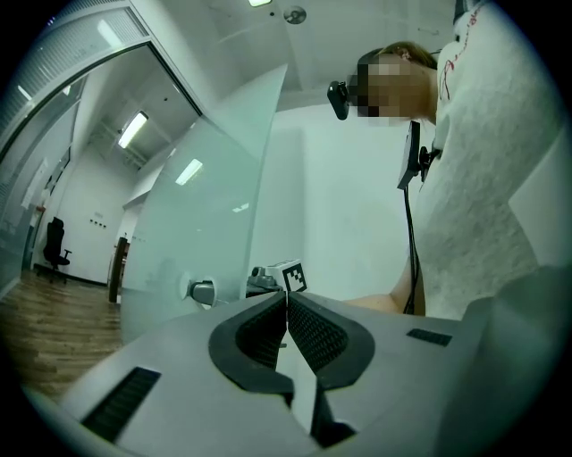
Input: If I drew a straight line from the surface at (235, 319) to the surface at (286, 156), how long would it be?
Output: Around 902 millimeters
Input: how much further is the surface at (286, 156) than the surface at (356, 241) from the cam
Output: Around 235 millimeters
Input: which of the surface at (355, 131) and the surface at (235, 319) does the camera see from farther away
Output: The surface at (355, 131)
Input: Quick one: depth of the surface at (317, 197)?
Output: Around 674 millimeters
